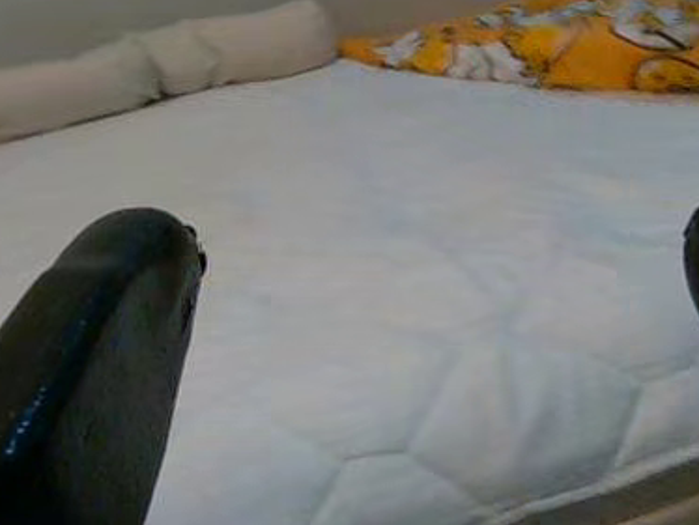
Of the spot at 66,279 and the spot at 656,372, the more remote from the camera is the spot at 656,372.
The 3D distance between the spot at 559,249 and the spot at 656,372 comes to 13.3 centimetres.
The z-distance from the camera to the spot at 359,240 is 66.7 centimetres.
